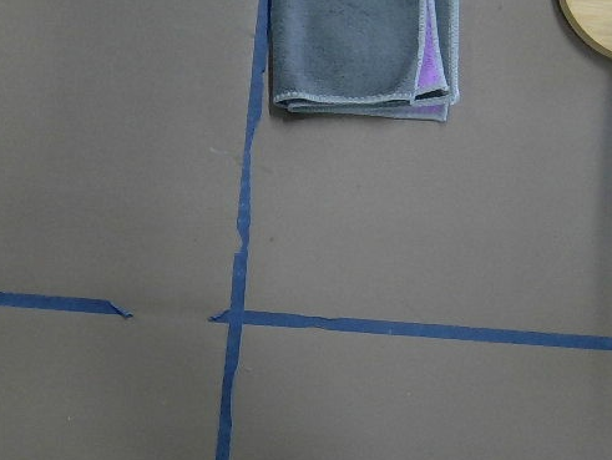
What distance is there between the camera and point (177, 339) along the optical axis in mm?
404

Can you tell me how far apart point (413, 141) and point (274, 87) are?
4.26 inches

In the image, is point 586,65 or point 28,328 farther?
point 586,65

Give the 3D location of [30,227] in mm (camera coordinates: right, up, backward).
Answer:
(-194, 2, -399)

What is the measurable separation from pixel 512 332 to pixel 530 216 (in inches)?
3.41

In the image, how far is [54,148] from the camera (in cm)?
40.4

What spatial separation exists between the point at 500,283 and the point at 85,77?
33.5cm

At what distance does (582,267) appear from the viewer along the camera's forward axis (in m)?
0.435

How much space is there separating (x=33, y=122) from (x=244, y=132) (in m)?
0.149

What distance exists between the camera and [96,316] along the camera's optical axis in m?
0.399

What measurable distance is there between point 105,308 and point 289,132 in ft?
0.597

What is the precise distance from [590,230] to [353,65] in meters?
0.214

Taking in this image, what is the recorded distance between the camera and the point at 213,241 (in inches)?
16.16

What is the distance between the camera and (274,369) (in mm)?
409

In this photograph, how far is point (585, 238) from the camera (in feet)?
1.432

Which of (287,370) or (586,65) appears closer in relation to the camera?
(287,370)

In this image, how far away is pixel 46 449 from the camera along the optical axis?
39.0cm

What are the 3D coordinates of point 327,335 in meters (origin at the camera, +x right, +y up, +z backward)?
(0.015, -0.077, -0.414)

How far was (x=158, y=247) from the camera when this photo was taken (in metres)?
0.407

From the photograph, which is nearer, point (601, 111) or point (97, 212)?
point (97, 212)

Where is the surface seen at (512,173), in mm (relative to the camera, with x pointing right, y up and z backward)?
(153, 41, -435)
